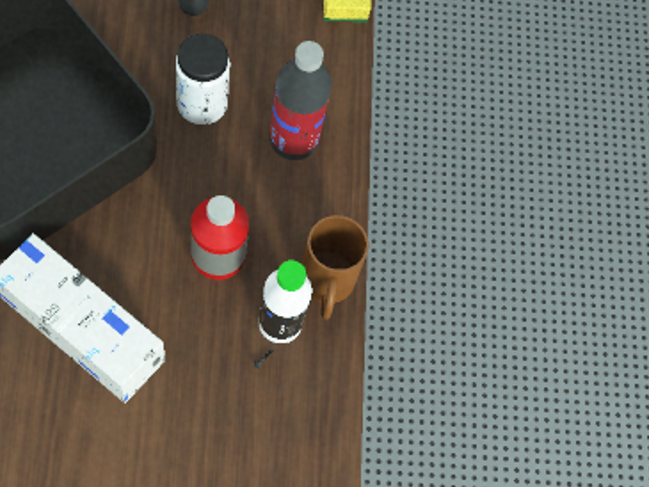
Operator: Say the depth of the bottle at [219, 237]. Use metres. Leave out the unit.
Robot: 1.24
Operator: what is distance of the box at [79, 317] to the camera
Use metres. Leave out the unit.
Robot: 1.22
Operator: I wonder if pixel [13, 114] is further away from the camera than pixel [390, 295]. Yes or no?
Robot: no
Operator: Distance of pixel [342, 247] from the lens, in metres? Leave out the unit.
Robot: 1.34
